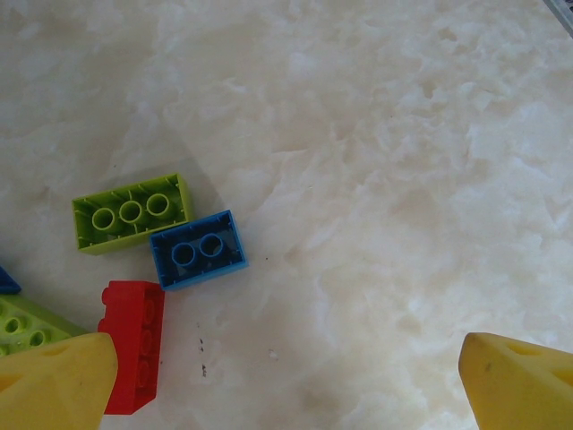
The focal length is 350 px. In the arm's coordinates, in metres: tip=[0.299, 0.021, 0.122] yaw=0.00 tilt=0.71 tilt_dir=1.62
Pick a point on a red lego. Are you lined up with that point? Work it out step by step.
Red lego: pixel (132, 322)
Spot straight below the gripper: (295, 331)
Error right in the image ≈ -0.083 m
Error up in the image ≈ 0.006 m
Image right, in the arm's axes = (cos(yaw), sin(yaw)) = (cos(0.00), sin(0.00)) = (1.000, 0.000)
Image up, in the arm's axes = (-sin(yaw), cos(yaw)) = (0.000, 1.000)
Move = error right × image right + error up × image up = -0.083 × (1.000, 0.000) + 0.006 × (0.000, 1.000) = (-0.083, 0.006) m
Goal = tip + move = (0.299, 0.021) + (-0.083, 0.006) = (0.216, 0.027) m
Distance to move = √((-0.083)² + 0.006²) = 0.083 m
Lined up (within 0.02 m)? 0.083 ≥ 0.02, so no
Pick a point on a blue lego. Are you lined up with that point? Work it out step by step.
Blue lego: pixel (201, 250)
Spot straight below the gripper: (295, 331)
Error right in the image ≈ -0.051 m
Error up in the image ≈ 0.044 m
Image right, in the arm's axes = (cos(yaw), sin(yaw)) = (cos(0.00), sin(0.00)) = (1.000, 0.000)
Image up, in the arm's axes = (-sin(yaw), cos(yaw)) = (0.000, 1.000)
Move = error right × image right + error up × image up = -0.051 × (1.000, 0.000) + 0.044 × (0.000, 1.000) = (-0.051, 0.044) m
Goal = tip + move = (0.299, 0.021) + (-0.051, 0.044) = (0.248, 0.065) m
Distance to move = √((-0.051)² + 0.044²) = 0.067 m
Lined up (within 0.02 m)? 0.067 ≥ 0.02, so no
